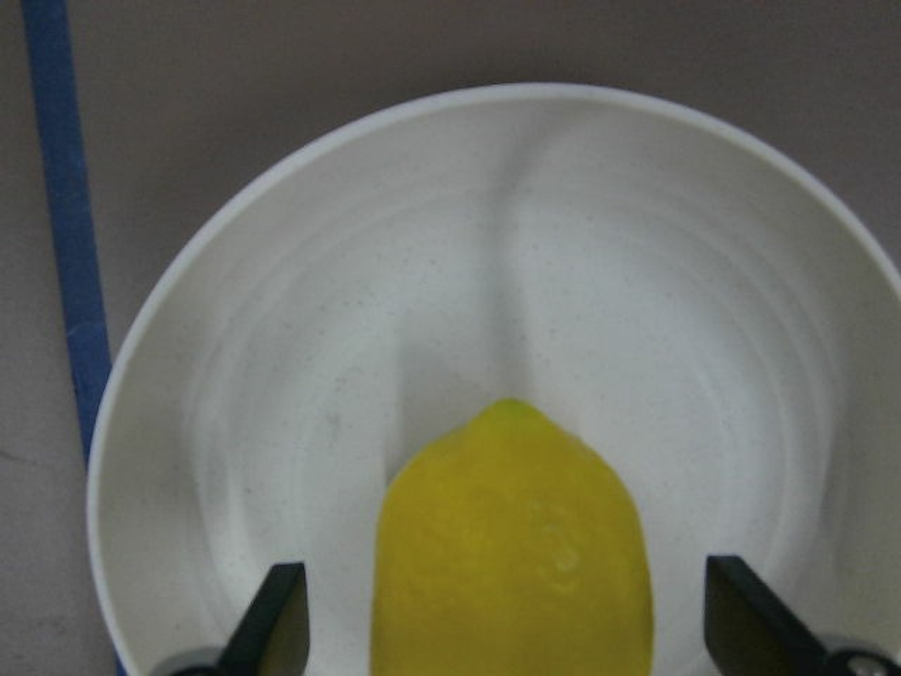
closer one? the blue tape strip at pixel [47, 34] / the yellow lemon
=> The yellow lemon is the nearer one.
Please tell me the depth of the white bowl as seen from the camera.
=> Depth: 159 millimeters.
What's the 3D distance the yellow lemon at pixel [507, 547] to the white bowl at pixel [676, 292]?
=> Straight line: 79 millimeters.
